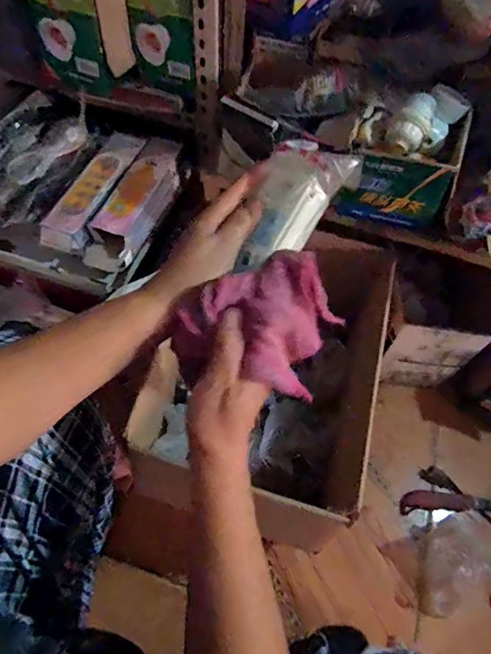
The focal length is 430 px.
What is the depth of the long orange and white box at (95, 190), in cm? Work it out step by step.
Endpoints: (122, 133), (54, 249)
Real size ~ 20.9 cm
Size in the image = sqrt((122 - 54)**2 + (249 - 133)**2) = 134 px
Depth = focal length * real size / size in the image = 430 * 20.9 / 134 = 67.1 cm
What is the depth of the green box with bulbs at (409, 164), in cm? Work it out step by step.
Endpoints: (436, 84), (396, 226)
Real size ~ 20.6 cm
Size in the image = sqrt((436 - 396)**2 + (226 - 84)**2) = 148 px
Depth = focal length * real size / size in the image = 430 * 20.6 / 148 = 59.9 cm
